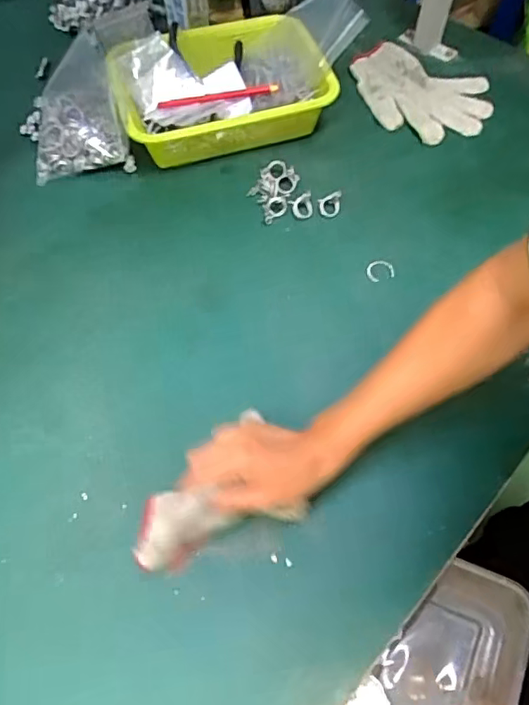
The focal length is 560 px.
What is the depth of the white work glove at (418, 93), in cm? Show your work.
Edges: (349, 65), (488, 118)
Physical span ≈ 20.9 cm
Span in pixels = √((488 - 349)² + (118 - 65)²) = 149 px
Depth = focal length × physical span / span in pixels = 560 × 20.9 / 149 = 78.6 cm
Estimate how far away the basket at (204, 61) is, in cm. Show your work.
Edges: (122, 118), (332, 69)
Physical span ≈ 28.5 cm
Span in pixels = √((332 - 122)² + (118 - 69)²) = 216 px
Depth = focal length × physical span / span in pixels = 560 × 28.5 / 216 = 73.9 cm
